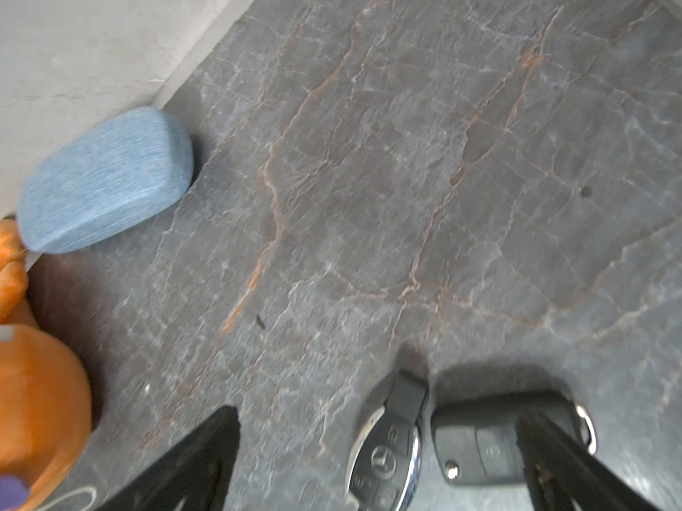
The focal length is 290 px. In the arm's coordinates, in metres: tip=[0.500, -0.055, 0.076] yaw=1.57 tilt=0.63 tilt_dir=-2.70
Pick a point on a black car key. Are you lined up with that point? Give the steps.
Black car key: at (384, 460)
Where the gripper would land if lowered straight down: (414, 373)
Gap right in the picture ≈ -0.014 m
Gap up in the picture ≈ -0.039 m
Picture right, in the arm's axes = (cos(yaw), sin(yaw)) = (cos(1.57), sin(1.57)) = (0.001, 1.000)
Picture up, in the arm's axes = (-sin(yaw), cos(yaw)) = (-1.000, 0.001)
Move = gap right * picture right + gap up * picture up = -0.014 * (0.001, 1.000) + (-0.039) * (-1.000, 0.001) = (0.039, -0.014) m
Target = tip + move = (0.500, -0.055) + (0.039, -0.014) = (0.539, -0.069) m
Length of the move = sqrt(0.039^2 + (-0.014)^2) = 0.041 m
Lined up (within 0.02 m)? 0.041 >= 0.02, so no
